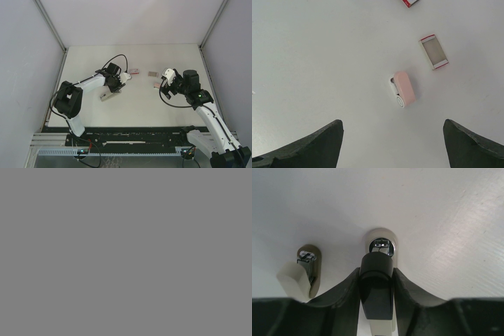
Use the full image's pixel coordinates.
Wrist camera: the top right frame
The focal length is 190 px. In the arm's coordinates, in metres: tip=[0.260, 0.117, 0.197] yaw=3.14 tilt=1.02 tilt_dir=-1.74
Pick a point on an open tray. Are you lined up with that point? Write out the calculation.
Open tray: at (433, 52)
Going straight down, the gripper lands at: (365, 122)
Gap right in the picture ≈ 0.140 m
Gap up in the picture ≈ 0.147 m
Picture right, in the arm's axes = (cos(yaw), sin(yaw)) = (cos(3.14), sin(3.14)) = (-1.000, 0.002)
Picture up, in the arm's axes = (-sin(yaw), cos(yaw)) = (-0.002, -1.000)
Move = gap right · picture right + gap up · picture up = 0.140 · (-1.000, 0.002) + 0.147 · (-0.002, -1.000) = (-0.140, -0.147) m
Target = tip + move = (0.260, 0.117) + (-0.140, -0.147) = (0.120, -0.030) m
Distance to move = √((-0.140)² + (-0.147)²) = 0.203 m
Lined up (within 0.02 m)? 0.203 ≥ 0.02, so no
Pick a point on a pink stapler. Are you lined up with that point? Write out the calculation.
Pink stapler: at (403, 89)
Going straight down, the gripper lands at: (365, 122)
Gap right in the picture ≈ 0.061 m
Gap up in the picture ≈ 0.058 m
Picture right, in the arm's axes = (cos(yaw), sin(yaw)) = (cos(3.14), sin(3.14)) = (-1.000, 0.002)
Picture up, in the arm's axes = (-sin(yaw), cos(yaw)) = (-0.002, -1.000)
Move = gap right · picture right + gap up · picture up = 0.061 · (-1.000, 0.002) + 0.058 · (-0.002, -1.000) = (-0.061, -0.058) m
Target = tip + move = (0.260, 0.117) + (-0.061, -0.058) = (0.199, 0.059) m
Distance to move = √((-0.061)² + (-0.058)²) = 0.084 m
Lined up (within 0.02 m)? 0.084 ≥ 0.02, so no
